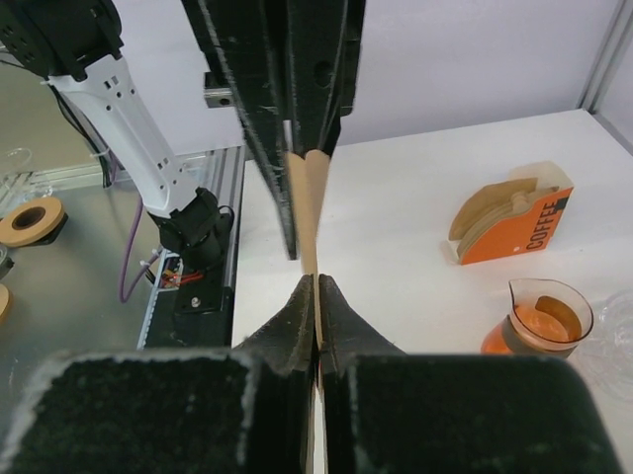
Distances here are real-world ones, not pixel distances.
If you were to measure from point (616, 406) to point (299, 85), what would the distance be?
0.50 metres

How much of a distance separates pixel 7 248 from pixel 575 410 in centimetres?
92.8

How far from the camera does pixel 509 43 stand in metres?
0.70

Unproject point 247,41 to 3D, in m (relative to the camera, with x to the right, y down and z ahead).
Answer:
(-0.026, -0.070, 0.137)

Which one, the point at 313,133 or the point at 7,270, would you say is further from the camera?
the point at 7,270

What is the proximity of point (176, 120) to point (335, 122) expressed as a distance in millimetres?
703

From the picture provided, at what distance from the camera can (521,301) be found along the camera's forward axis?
399mm

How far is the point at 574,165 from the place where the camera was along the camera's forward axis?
675 millimetres

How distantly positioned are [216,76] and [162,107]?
2.170ft

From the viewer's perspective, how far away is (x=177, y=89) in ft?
2.44

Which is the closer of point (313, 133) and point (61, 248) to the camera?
point (313, 133)

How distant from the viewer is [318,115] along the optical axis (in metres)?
0.15

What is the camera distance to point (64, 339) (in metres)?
0.58

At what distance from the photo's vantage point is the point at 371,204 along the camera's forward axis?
68.0 cm

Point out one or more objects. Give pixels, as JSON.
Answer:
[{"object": "filter", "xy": [309, 211]}]

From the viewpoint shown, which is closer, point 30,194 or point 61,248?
point 61,248

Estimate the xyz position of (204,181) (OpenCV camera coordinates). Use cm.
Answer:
(-23.8, -11.8, 78.7)

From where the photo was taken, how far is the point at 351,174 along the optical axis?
74.1 centimetres
